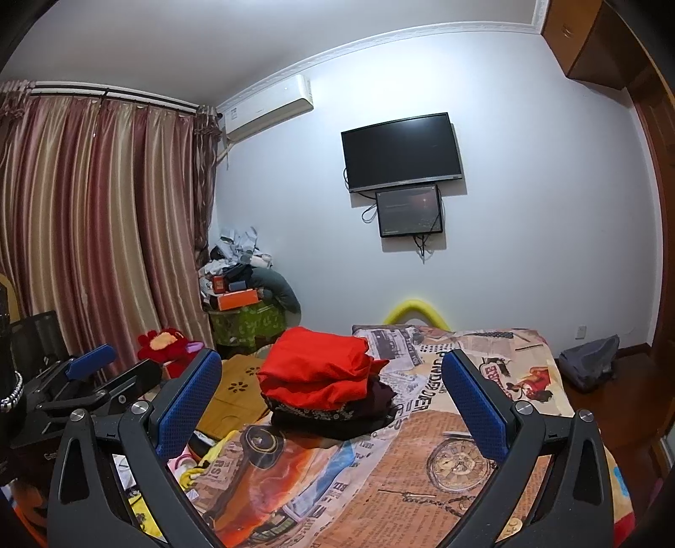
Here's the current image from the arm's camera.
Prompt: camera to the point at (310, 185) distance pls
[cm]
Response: About 176.1 cm.

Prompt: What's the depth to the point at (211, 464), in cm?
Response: It's about 43.9 cm away.

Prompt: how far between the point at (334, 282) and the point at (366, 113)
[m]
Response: It's about 1.209 m.

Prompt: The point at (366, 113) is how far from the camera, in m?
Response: Maybe 1.483 m.

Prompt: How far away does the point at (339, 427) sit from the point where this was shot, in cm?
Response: 50.9 cm or so.

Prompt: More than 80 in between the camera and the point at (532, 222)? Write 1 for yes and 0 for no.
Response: 0

